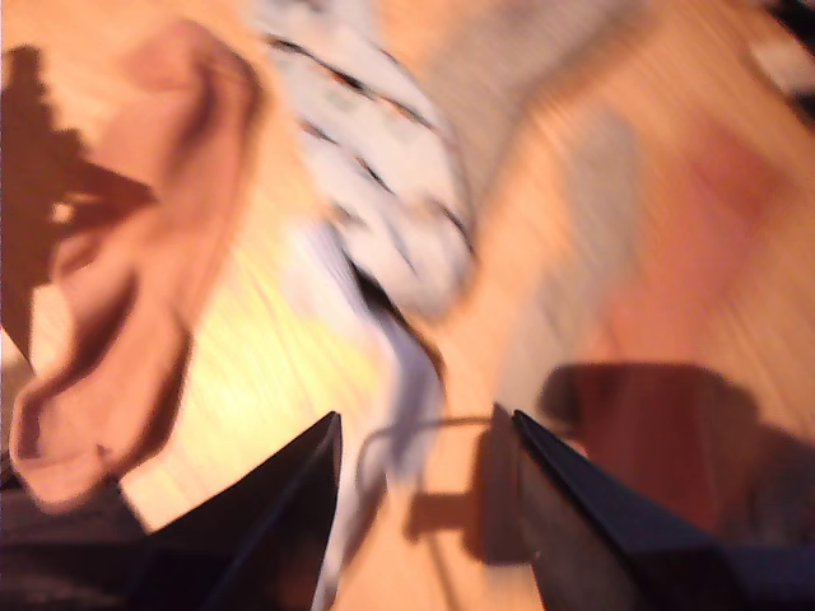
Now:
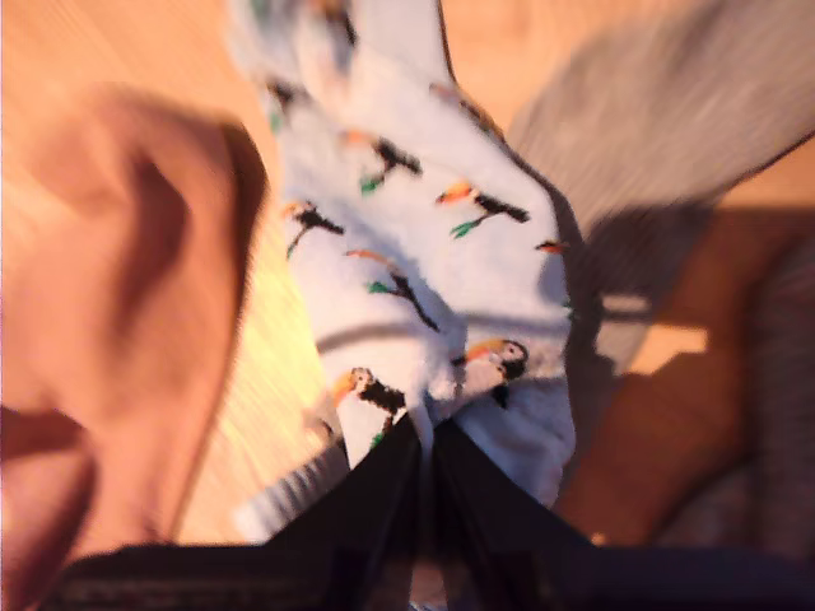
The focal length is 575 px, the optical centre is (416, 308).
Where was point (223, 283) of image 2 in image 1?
[239, 155]
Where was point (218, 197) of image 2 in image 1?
[241, 96]
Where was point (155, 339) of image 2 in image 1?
[193, 188]
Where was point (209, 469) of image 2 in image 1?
[223, 283]
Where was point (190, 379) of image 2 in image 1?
[214, 218]
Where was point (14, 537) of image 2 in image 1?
[72, 335]
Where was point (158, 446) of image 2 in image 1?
[187, 268]
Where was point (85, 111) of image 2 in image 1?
[168, 32]
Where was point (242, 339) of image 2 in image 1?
[249, 196]
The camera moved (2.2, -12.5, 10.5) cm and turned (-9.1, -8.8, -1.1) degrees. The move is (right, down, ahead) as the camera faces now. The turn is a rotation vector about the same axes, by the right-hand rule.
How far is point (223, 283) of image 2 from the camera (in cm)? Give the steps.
Same point in image 1: (239, 155)
Lens distortion: small
With the camera's turn undone = (239, 155) rotated by (9.1, 8.8, 1.1) degrees = (329, 57)
Shift in y = 57 - 283 = -226 px
Pixels from centre = 57 - 308 = -251 px
Depth = (focal length × move down - pixels from centre × move ahead) / shift = (575 × (-12.5) - (-251) × 10.5) / (-226) = (-7187.5 - (-2635.5)) / (-226) = -4552 / (-226) = 20.1 cm
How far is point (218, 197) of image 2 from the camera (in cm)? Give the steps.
Same point in image 1: (241, 96)
Lens distortion: small
With the camera's turn undone = (241, 96) rotated by (9.1, 8.8, 1.1) degrees = (330, -8)
Shift in y = -8 - 197 = -205 px
Pixels from centre = -8 - 308 = -316 px
Depth = (focal length × move down - pixels from centre × move ahead) / shift = (575 × (-12.5) - (-316) × 10.5) / (-205) = (-7187.5 - (-3318)) / (-205) = -3869.5 / (-205) = 18.9 cm
